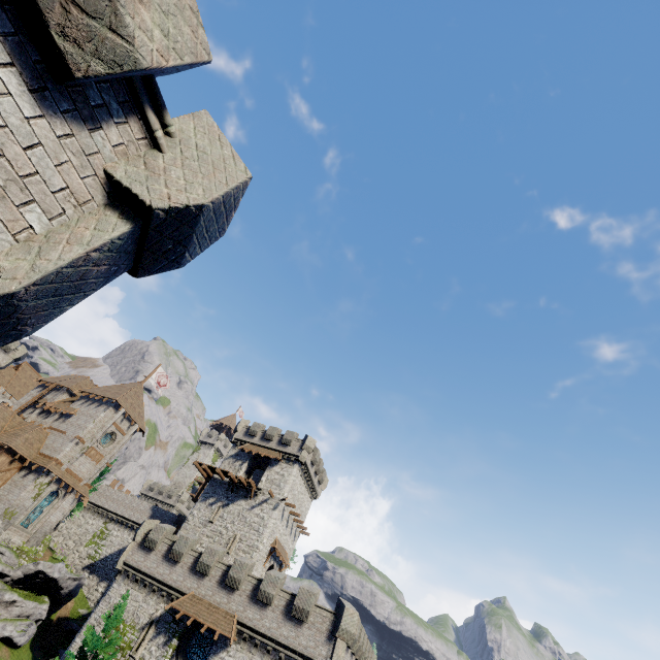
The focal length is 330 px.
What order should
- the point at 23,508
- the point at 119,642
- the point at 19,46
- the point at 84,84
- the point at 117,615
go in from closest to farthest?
the point at 19,46 → the point at 84,84 → the point at 117,615 → the point at 119,642 → the point at 23,508

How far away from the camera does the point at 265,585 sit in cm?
2577

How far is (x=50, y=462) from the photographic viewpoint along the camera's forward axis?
3497cm

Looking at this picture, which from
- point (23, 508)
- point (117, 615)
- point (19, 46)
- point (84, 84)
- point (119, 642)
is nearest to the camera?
point (19, 46)

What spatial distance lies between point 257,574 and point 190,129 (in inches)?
1591

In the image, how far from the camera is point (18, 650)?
28469mm

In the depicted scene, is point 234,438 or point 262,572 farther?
point 234,438

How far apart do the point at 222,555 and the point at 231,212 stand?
32523 mm

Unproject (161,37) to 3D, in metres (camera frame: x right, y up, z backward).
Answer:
(-1.74, 3.02, -3.41)

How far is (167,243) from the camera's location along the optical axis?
430 cm

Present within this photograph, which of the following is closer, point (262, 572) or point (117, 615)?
point (117, 615)

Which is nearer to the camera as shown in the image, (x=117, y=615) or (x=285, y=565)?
(x=117, y=615)

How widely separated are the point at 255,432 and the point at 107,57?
145ft

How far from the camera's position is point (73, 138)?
3232 millimetres

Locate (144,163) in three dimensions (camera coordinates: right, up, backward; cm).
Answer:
(-216, 194, -384)

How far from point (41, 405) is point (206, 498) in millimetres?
24592

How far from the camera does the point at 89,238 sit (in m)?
3.30

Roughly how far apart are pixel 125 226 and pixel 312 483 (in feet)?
151

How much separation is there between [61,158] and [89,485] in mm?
48358

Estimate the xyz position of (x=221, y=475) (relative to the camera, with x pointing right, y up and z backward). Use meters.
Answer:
(-12.99, -17.42, -39.41)

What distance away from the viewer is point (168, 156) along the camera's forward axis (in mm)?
4105

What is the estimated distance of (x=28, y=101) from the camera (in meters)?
2.88

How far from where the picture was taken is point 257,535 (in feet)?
113
